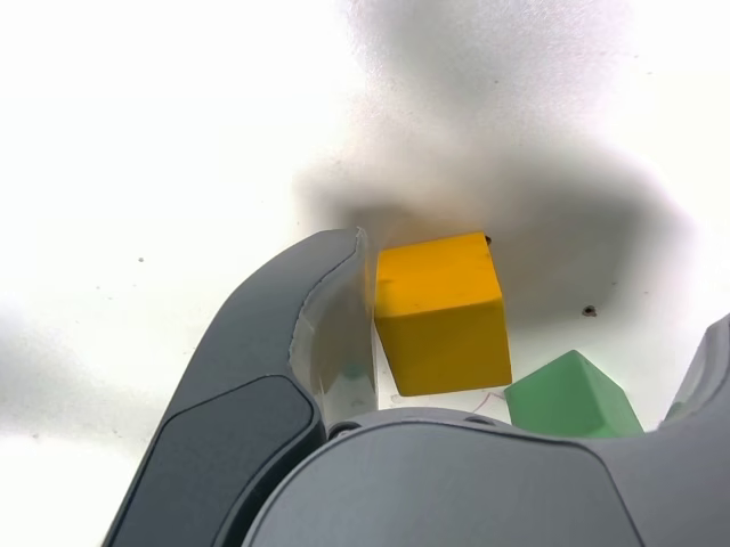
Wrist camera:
Camera-to-green cube located at (567, 397) range? Use cm. Tell me briefly. Roughly 19cm from the viewpoint.
Between the yellow cube located at (441, 313) and the spot at (187, 418), how far is it? Use cm. Tell me briefly. Around 8cm.
From where this photo was taken, how far away is the spot at (245, 176)? Use cm. Tell me briefly. It's 16cm away.
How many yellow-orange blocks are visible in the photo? One block.
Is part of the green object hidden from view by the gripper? Yes, it is.
depth of the yellow cube located at (441, 313)
Use cm. Tell me briefly. I'd estimate 14cm.
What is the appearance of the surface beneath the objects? The objects are on a white surface with small dark specks and soft shadows.
